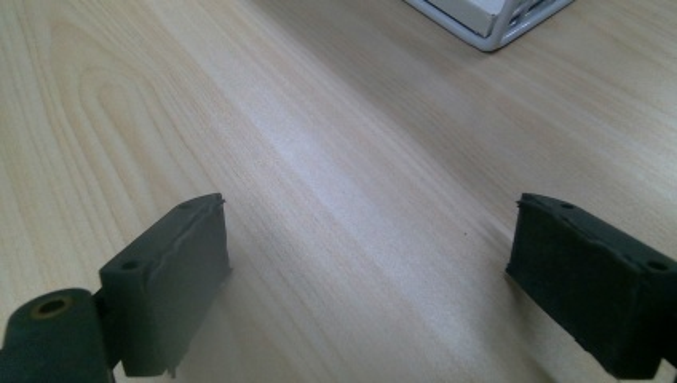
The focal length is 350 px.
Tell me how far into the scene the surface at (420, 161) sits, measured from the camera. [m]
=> 0.153m
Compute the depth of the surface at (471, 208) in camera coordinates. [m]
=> 0.142m
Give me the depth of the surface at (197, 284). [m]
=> 0.083m
